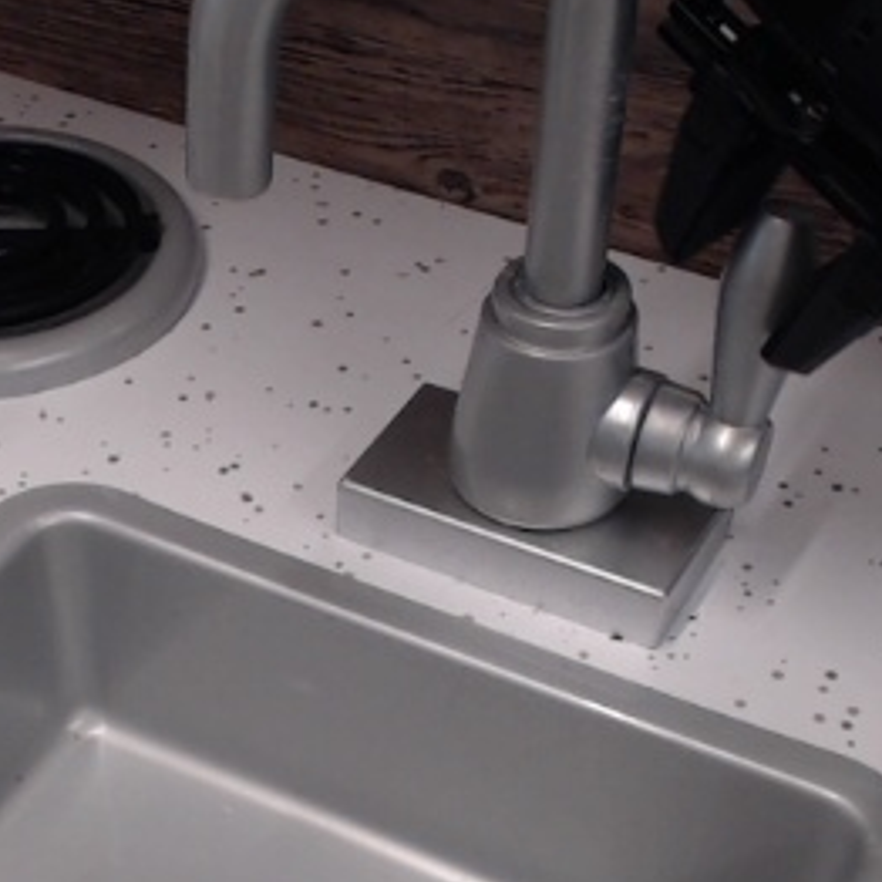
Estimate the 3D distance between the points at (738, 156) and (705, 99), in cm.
2.0
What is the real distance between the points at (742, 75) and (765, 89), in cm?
0.8
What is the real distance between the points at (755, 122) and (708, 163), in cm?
1.5
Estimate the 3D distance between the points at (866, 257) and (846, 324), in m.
0.02
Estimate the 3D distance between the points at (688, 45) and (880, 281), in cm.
7.0
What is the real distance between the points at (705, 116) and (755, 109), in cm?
1.2
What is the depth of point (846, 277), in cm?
43.7
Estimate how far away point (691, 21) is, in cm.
44.6
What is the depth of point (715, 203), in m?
0.47
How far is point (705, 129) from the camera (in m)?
0.45
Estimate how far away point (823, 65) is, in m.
0.42
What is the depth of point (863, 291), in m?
0.44
